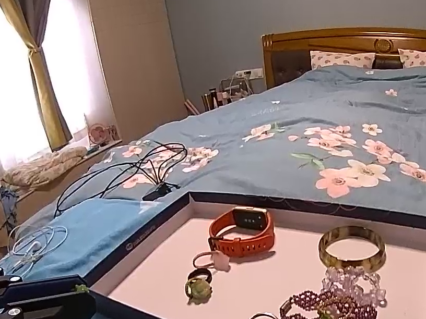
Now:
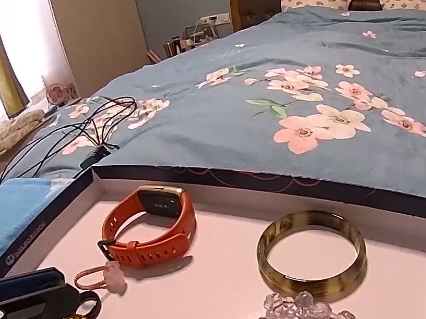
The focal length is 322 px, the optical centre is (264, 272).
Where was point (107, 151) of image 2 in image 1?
[169, 189]
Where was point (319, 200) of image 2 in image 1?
[355, 219]
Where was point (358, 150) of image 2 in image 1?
[380, 194]
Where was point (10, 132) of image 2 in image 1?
[54, 164]
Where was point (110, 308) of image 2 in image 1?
[219, 279]
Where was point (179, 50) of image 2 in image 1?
[216, 102]
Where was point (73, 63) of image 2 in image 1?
[116, 105]
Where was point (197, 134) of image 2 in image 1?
[253, 179]
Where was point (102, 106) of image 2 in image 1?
[153, 149]
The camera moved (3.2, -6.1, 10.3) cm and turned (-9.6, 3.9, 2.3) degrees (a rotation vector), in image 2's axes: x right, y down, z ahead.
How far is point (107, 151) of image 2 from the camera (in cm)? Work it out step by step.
Same point in image 1: (169, 189)
Lens distortion: too large to triangulate
Depth by eye ≈ 57.7 cm
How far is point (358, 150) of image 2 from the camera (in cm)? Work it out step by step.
Same point in image 1: (380, 194)
Lens distortion: too large to triangulate
Depth by eye ≈ 37.6 cm
